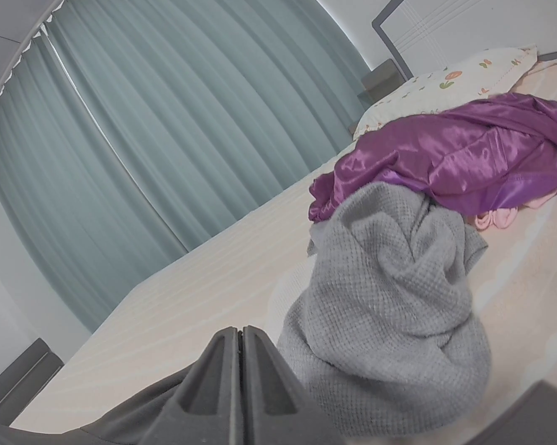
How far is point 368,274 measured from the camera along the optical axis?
4.86 inches

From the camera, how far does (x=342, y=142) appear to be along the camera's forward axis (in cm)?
133.4

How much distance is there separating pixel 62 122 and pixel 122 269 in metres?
1.30

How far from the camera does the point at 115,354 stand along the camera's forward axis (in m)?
0.41

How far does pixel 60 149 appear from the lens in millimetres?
1105

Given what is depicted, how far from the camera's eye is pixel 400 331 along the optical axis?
0.11 metres

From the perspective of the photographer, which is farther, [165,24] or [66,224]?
[66,224]

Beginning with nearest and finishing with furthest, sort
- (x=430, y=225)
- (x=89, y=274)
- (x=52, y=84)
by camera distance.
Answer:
(x=430, y=225), (x=52, y=84), (x=89, y=274)

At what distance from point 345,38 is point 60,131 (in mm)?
2195

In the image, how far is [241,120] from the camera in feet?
4.00

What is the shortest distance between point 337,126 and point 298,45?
56.8cm

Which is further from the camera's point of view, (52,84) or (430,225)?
(52,84)

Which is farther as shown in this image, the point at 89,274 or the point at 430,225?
the point at 89,274

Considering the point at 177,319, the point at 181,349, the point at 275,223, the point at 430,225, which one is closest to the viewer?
the point at 430,225

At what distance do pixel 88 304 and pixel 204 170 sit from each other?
6.055ft

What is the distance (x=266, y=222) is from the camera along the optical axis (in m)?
0.73

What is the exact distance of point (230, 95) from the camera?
1169 millimetres

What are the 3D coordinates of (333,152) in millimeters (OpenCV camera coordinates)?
(355, -430, 1335)

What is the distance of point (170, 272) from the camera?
0.94 m

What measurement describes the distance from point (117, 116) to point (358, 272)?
1657 millimetres

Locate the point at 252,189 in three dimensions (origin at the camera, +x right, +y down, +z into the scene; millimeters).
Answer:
(-159, -207, 1340)

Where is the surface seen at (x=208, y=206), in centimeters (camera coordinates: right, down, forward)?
(-45.1, -10.1, 134.9)

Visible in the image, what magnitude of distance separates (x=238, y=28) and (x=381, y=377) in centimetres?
161.6
